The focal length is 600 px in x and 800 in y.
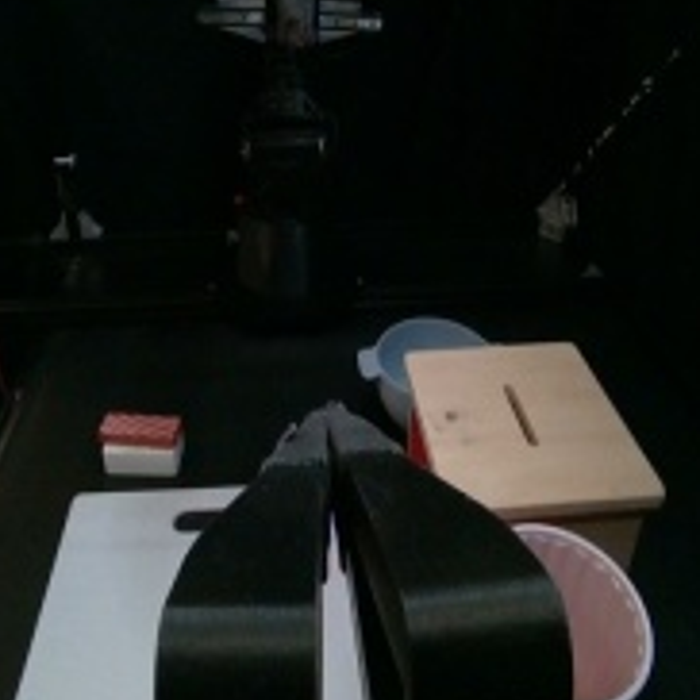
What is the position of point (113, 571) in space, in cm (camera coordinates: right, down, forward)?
(-20.0, 14.0, 48.9)

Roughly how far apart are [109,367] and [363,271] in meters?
0.363

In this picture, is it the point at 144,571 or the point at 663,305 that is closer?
the point at 144,571

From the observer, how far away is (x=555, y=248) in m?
0.942

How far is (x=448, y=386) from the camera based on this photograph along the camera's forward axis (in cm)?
49.3

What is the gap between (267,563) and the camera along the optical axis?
0.082m

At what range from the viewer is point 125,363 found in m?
0.706

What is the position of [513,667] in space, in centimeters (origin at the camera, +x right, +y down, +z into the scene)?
(1.9, 2.8, 7.2)

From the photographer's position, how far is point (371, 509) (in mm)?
96

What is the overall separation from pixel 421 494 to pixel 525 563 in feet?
0.071

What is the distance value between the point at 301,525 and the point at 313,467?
0.061ft

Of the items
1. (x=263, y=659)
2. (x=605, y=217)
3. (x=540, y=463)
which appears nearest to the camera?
(x=263, y=659)

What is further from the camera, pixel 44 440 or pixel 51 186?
pixel 51 186

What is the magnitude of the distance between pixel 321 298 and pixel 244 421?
0.151 metres

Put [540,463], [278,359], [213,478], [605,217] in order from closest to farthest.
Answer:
[540,463] → [213,478] → [278,359] → [605,217]

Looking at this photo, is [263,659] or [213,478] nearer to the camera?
[263,659]

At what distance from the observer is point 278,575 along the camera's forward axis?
0.080m

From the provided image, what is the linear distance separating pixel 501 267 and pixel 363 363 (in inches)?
12.43

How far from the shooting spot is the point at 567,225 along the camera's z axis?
3.120 feet

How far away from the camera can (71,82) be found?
2.589 feet

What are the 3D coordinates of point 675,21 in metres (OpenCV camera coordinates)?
(0.372, -0.283, 0.726)

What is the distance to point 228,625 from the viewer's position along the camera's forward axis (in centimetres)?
7.1
